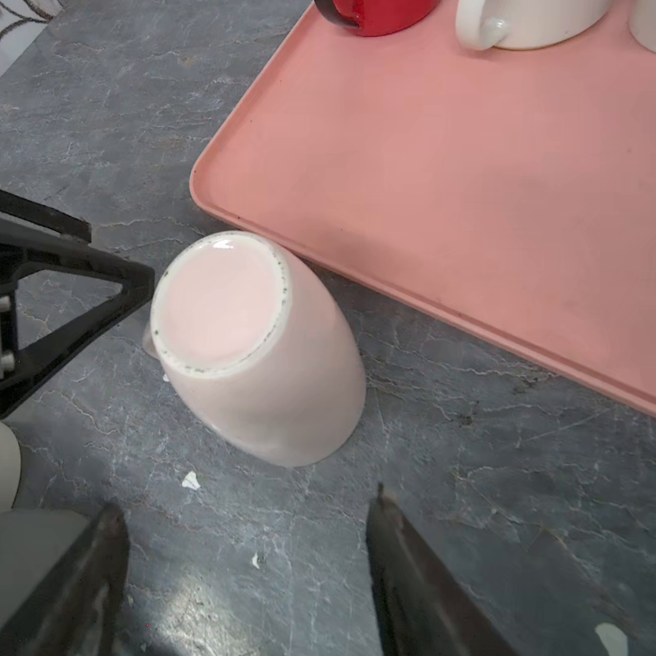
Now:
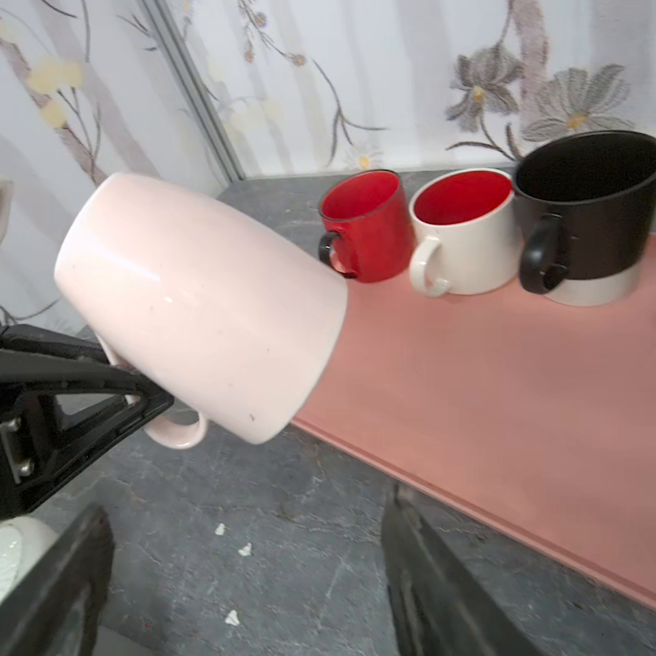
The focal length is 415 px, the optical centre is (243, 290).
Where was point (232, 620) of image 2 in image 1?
[191, 483]
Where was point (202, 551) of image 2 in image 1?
[146, 401]
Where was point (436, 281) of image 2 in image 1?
[489, 23]
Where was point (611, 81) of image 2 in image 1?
out of view
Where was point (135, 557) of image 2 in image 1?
[59, 410]
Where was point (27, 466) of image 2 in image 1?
moved
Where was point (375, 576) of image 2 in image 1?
[380, 432]
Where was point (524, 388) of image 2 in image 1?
[606, 181]
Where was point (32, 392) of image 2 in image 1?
moved
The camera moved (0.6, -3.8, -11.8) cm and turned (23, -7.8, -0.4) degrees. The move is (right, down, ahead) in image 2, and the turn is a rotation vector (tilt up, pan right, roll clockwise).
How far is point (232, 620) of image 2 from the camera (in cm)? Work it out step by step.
Same point in image 1: (191, 483)
Lens distortion: small, but non-square pixels can throw off triangulation
Estimated depth ≈ 28.8 cm
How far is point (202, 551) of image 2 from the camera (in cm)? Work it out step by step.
Same point in image 1: (146, 401)
Lens distortion: small, but non-square pixels can throw off triangulation
Estimated depth ≈ 33.3 cm
